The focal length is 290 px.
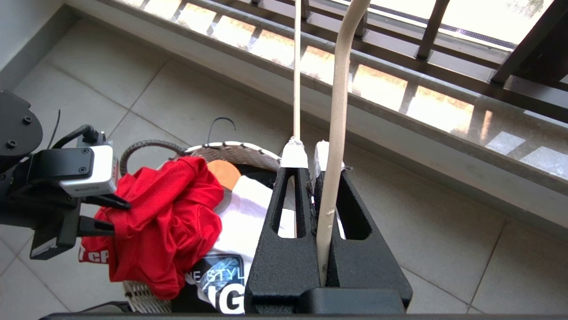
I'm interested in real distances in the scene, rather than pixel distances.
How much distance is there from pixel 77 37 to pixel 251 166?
121.9 cm

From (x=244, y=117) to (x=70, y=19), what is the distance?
1006mm

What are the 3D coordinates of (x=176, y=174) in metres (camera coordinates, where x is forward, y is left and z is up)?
(0.437, 0.166, -0.020)

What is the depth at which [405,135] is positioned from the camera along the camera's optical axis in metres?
0.619

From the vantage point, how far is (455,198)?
2.408 ft

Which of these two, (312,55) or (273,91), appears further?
(273,91)

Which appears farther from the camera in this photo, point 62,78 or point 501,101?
point 62,78

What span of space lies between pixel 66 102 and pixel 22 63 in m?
0.302

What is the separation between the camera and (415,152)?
67.3 centimetres

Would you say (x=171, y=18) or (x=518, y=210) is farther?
(x=171, y=18)

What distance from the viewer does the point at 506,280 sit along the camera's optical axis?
65.5 centimetres

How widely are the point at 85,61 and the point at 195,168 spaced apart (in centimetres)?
109.8

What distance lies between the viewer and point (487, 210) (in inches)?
27.90

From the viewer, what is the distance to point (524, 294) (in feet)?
2.091

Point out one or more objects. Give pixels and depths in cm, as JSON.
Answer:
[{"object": "black printed T-shirt", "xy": [222, 289], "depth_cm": 43.6}]

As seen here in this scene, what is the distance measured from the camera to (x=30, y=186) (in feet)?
0.866

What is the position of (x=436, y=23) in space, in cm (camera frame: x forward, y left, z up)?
(44.1, -23.2, 21.0)

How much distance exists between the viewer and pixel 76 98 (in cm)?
114.0
